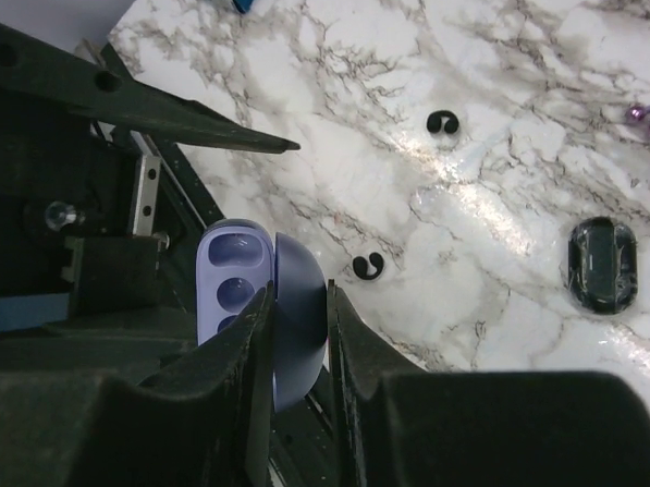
Not the pixel distance, the real one: how far is the spot at pixel (28,180) from the spot at pixel (125,4)? Answer: Around 57.4 cm, point to point.
Depth estimate for the spot at pixel (546,269), please. Answer: Close to 31.8 cm.
How far back from the lens is the spot at pixel (53,4)? Answer: It's roughly 56.6 cm from the lens.
i need the depth for the spot at pixel (645,49) Answer: 31.6 cm, roughly.
Is the spot at pixel (125,4) out past 30 cm from the camera? (yes/no) Answer: yes
The spot at pixel (618,45) is how far from the camera? Answer: Maybe 32.4 cm.
The spot at pixel (327,293) is it farther from camera than the spot at pixel (28,180)? (yes/no) Answer: no
What is the Euclidean distance between the spot at pixel (53,4) and the spot at pixel (645,49)? Answer: About 68.1 cm, straight-line.
